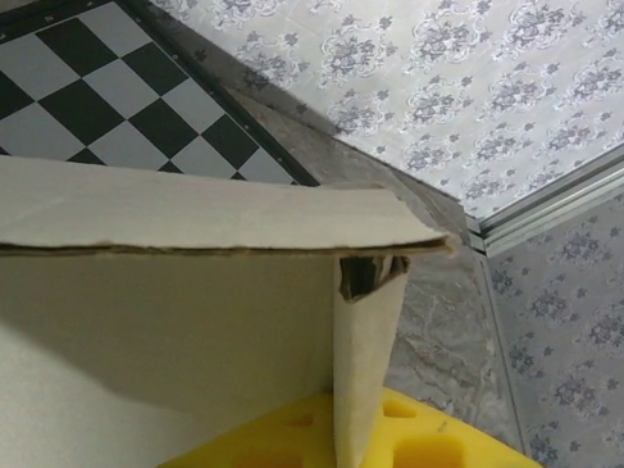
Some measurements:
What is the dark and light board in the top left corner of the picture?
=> A checkered game board
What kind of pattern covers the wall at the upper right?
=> A grey floral pattern
What depth does the camera see pixel (572, 454) at (centimetres)?
=> 57.2
If I'm looking through this camera, how far away is pixel (404, 100) (centimetres)?
=> 52.8
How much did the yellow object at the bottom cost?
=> The photo can't tell us its price
Which is closer: pixel (477, 310), the box at (159, 331)?
=> box at (159, 331)
